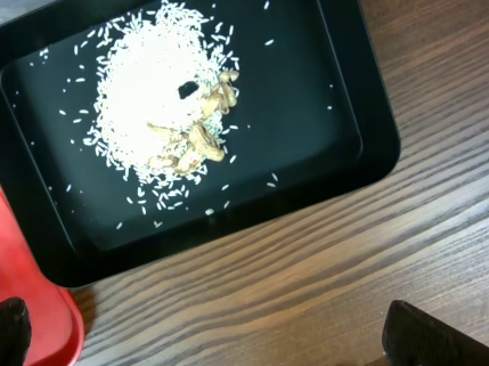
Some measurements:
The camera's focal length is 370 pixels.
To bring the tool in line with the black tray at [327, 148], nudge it right.
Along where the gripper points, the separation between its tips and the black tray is 0.199 meters.
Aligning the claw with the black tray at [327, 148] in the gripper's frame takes 0.092 meters right and 0.024 meters down.
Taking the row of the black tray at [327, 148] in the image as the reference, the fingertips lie below it.
